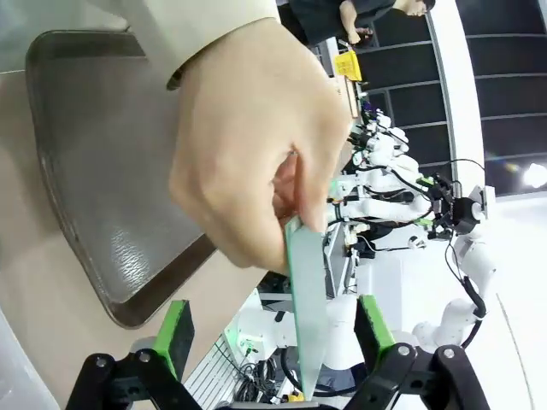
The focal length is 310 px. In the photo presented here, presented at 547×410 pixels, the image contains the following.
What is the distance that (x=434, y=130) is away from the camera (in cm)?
417.2

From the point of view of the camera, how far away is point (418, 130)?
4.287 meters

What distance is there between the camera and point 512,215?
11.608 ft

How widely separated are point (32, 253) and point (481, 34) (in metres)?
5.057

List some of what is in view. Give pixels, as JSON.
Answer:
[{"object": "PCB", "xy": [307, 299]}]

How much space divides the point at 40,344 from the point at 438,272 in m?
3.373

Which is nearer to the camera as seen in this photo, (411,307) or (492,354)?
(492,354)

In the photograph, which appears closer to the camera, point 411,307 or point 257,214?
point 257,214

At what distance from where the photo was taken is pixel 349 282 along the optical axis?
243.9 centimetres

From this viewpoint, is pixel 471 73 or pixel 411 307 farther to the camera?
pixel 471 73

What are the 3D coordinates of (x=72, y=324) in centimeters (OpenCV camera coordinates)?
(-27.7, 15.8, 33.8)

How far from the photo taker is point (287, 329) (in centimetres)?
91.3

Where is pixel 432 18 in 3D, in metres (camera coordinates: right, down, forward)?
(2.281, -2.740, 3.402)

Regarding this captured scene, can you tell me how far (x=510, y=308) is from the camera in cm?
229.2

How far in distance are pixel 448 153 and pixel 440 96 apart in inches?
35.35

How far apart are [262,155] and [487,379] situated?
110.06 inches

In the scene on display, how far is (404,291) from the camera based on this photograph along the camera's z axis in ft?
9.290

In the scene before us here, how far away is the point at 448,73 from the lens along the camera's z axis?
3.668 m
